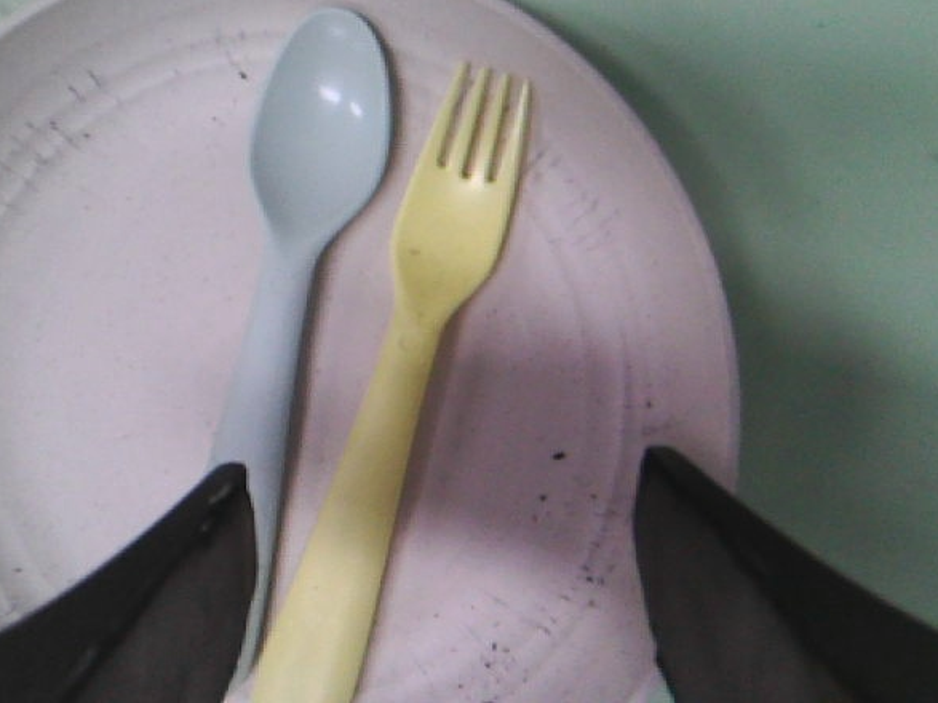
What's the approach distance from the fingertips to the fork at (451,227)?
Around 8 cm to go.

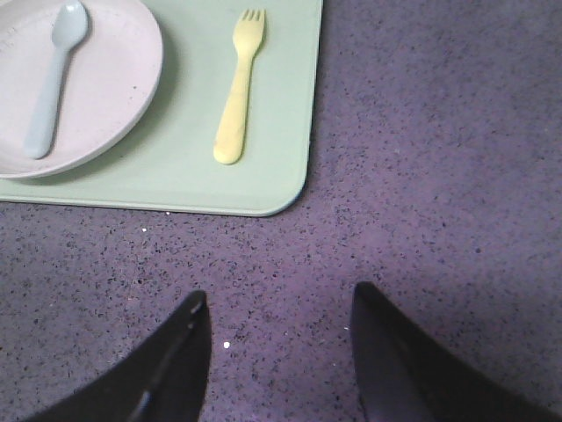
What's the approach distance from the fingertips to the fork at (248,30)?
Around 31 cm to go.

